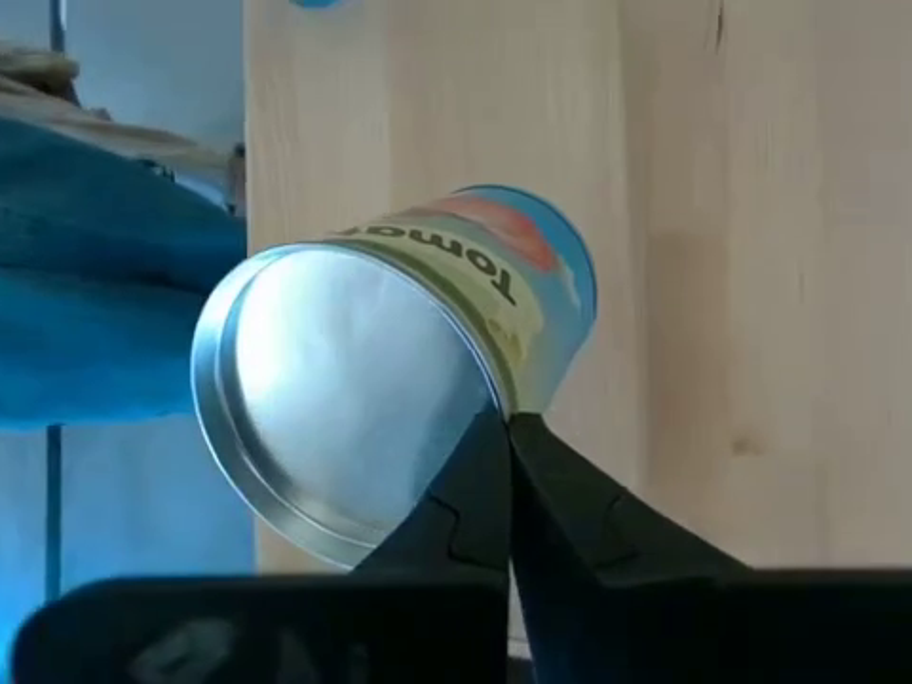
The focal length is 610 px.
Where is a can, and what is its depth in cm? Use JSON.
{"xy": [382, 325], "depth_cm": 12.0}
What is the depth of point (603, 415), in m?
0.384
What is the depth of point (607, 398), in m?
0.383
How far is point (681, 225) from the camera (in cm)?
36.6
